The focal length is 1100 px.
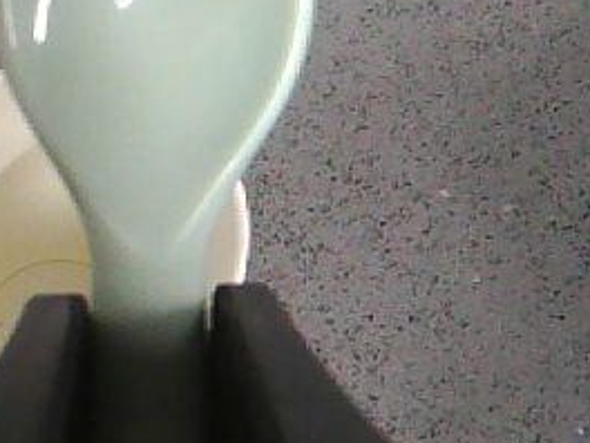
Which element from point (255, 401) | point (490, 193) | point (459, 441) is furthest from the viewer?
point (490, 193)

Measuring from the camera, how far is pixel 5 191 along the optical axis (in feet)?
1.00

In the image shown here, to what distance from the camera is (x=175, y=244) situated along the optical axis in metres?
0.11

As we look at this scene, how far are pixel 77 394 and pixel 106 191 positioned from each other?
22 mm

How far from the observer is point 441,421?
0.39m

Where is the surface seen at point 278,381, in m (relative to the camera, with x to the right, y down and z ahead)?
(-0.002, 0.014, 0.098)

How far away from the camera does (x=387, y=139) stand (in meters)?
0.42

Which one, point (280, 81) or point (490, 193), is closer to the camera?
point (280, 81)

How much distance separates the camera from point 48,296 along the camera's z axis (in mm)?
113

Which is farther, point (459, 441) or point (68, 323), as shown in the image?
point (459, 441)

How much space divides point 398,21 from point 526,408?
152 millimetres

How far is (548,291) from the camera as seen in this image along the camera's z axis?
412 millimetres

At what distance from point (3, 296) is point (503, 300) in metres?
0.17

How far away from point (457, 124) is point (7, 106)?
0.675 feet

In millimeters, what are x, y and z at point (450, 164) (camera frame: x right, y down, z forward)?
(57, -22, 423)

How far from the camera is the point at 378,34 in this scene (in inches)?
17.22

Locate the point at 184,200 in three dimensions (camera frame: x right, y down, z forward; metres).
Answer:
(-0.011, -0.002, 0.112)

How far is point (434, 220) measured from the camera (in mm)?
414

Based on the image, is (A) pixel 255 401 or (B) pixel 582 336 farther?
(B) pixel 582 336

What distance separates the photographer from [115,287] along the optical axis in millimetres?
111

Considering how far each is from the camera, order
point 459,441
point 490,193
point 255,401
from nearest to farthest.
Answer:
point 255,401
point 459,441
point 490,193

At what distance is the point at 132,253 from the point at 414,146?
1.049 ft

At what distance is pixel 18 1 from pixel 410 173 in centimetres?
31.9
